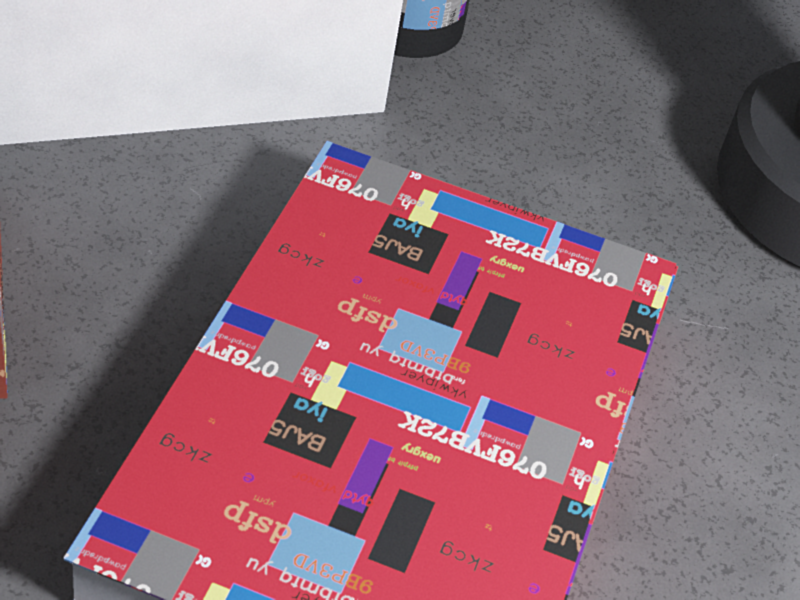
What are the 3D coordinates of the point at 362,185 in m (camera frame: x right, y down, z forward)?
(-0.013, -0.041, 0.531)

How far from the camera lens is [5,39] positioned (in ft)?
1.728

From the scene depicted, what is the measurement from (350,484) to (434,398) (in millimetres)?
44

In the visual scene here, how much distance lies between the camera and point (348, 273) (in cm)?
50.1

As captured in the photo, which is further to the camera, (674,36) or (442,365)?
(674,36)

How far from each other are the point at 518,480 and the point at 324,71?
0.201 meters

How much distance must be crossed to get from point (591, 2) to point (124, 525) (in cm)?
35.8

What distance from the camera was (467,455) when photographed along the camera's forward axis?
1.498 ft

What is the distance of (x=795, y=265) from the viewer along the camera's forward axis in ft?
1.888

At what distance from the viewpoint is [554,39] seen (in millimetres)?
652

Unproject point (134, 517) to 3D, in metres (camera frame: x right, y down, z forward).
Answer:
(-0.075, 0.062, 0.426)

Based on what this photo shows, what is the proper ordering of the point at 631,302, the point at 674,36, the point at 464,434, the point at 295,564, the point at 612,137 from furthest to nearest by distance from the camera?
the point at 674,36
the point at 612,137
the point at 631,302
the point at 464,434
the point at 295,564

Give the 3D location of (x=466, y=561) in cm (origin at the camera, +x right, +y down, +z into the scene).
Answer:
(1.9, 7.5, 43.1)

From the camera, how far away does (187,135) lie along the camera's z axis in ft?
1.898

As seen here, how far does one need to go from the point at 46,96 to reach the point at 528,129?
0.191m

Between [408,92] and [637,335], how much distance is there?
168 millimetres

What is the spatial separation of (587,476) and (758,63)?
0.276 metres

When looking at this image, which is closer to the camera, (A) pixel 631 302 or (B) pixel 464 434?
(B) pixel 464 434

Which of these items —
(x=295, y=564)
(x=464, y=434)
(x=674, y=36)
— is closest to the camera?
(x=295, y=564)

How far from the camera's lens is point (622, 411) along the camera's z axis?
0.477 meters

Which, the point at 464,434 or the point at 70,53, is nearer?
the point at 464,434

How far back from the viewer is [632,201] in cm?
58.8

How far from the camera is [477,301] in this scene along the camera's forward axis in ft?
1.642
